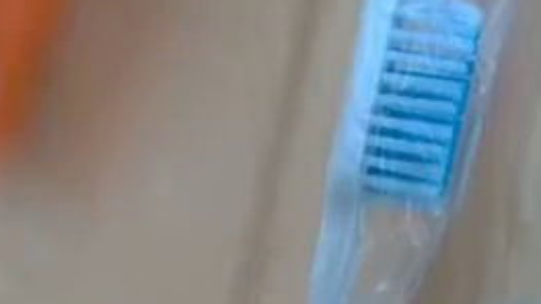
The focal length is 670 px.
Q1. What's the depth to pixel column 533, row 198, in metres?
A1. 0.189 metres

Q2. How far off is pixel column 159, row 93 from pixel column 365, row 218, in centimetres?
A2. 6.9 centimetres

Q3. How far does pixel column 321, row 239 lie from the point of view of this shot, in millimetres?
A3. 189 millimetres

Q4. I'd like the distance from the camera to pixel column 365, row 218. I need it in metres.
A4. 0.189 metres

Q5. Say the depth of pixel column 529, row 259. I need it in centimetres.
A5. 18.7 centimetres

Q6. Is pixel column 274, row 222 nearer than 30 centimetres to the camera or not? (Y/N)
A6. Y

